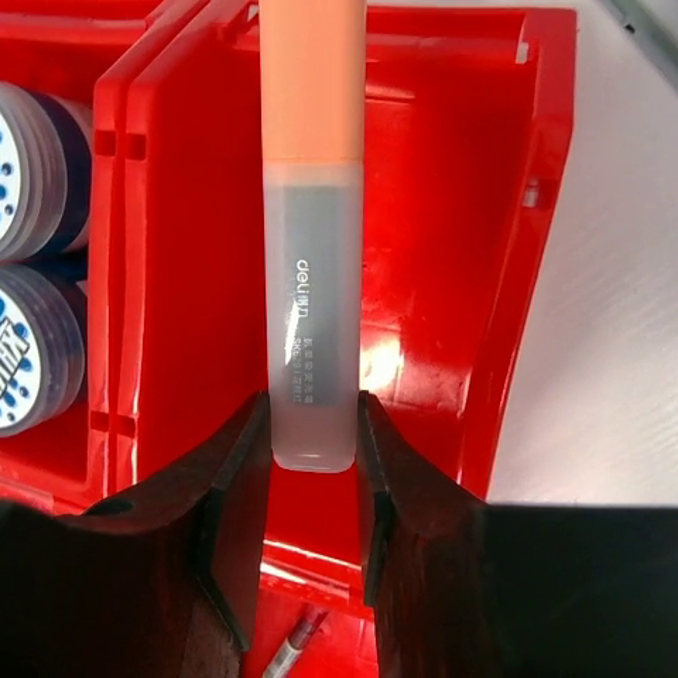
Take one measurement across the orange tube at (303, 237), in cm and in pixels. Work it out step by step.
True span ≈ 2.3 cm
Endpoints: (264, 237), (362, 237)
Apparent span = 362 - 264 = 98 px
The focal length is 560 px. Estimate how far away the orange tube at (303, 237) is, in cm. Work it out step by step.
Distance = focal length · true span / apparent span = 560 · 2.3 / 98 = 13.1 cm
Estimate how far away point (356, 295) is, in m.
0.136
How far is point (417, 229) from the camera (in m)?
0.216
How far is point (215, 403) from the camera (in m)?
0.215
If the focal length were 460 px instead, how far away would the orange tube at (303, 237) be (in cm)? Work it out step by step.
Distance = focal length · true span / apparent span = 460 · 2.3 / 98 = 10.8 cm
